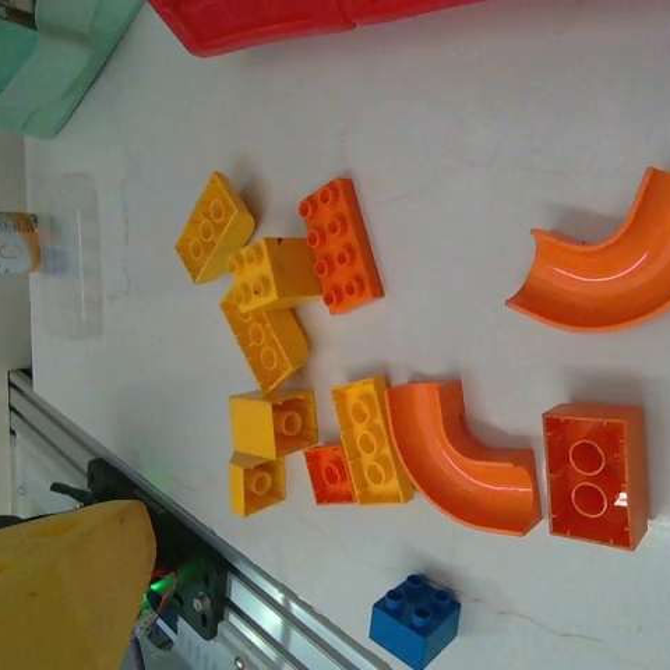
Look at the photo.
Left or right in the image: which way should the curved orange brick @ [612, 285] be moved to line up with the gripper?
Left.
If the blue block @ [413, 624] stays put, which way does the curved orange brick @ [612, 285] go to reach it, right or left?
Left.
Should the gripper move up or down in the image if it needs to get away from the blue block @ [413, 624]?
Up.
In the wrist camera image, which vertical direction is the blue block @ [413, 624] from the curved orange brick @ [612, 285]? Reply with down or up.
Down.
